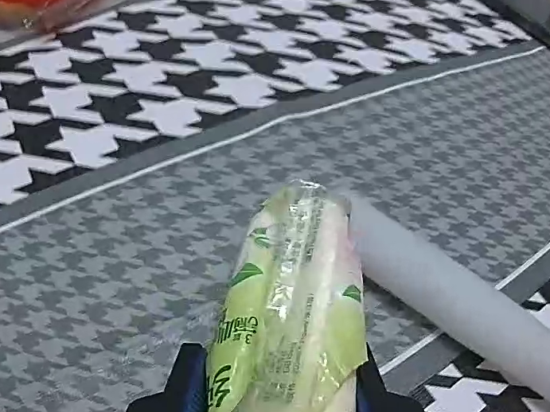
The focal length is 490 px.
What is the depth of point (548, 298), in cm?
15.7
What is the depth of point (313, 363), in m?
0.095
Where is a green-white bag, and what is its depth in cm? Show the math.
Position in the image: (289, 345)
Edges: (207, 370), (361, 362)
Apparent size = √((361 - 207)² + (370 - 362)²) = 154 px
Physical size ≈ 3.3 cm
Distance = focal length × physical size / apparent size = 490 × 3.3 / 154 = 10.5 cm
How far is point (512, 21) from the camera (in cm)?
30.3
